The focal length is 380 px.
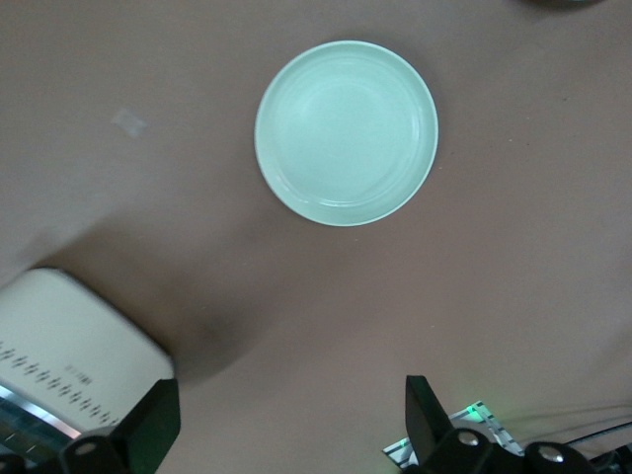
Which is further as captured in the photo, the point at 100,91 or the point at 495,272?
the point at 495,272

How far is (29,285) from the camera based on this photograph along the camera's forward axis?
0.454 m

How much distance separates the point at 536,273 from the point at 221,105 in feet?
1.506

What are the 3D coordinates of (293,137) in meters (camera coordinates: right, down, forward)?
(-0.029, -0.116, 0.430)

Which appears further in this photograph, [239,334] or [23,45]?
[239,334]

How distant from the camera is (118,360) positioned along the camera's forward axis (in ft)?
1.570

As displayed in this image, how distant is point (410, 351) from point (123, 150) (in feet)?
1.551

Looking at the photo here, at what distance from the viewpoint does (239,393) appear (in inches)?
23.99

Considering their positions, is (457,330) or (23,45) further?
(457,330)

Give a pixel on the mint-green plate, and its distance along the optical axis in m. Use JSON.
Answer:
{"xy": [345, 133], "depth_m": 0.431}

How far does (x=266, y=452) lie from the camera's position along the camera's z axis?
2.203ft

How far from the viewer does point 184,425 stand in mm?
639

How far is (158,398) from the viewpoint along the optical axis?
0.131 metres

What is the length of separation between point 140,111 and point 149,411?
38.8cm

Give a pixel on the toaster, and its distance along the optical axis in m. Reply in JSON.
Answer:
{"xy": [71, 355], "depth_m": 0.432}

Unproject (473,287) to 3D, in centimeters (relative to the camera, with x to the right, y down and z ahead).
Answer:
(21.3, 6.5, 52.8)

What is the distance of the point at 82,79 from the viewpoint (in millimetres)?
409

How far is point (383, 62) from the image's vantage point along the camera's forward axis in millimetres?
394

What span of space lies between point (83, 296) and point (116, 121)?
23.0 centimetres
